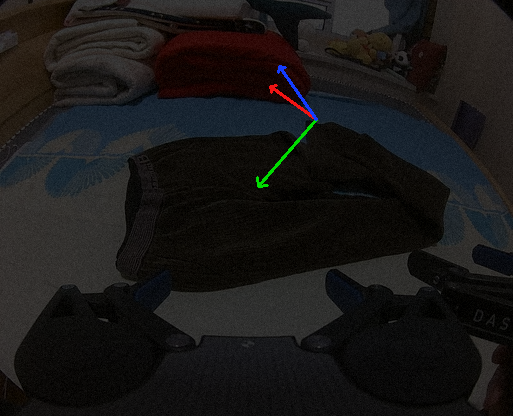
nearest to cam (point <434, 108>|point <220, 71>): point <220, 71>
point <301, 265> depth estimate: 36.4 centimeters
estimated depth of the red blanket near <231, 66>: 72.6 centimeters
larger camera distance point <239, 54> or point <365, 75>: point <365, 75>
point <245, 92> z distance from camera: 81.4 centimeters
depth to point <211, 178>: 47.0 centimeters
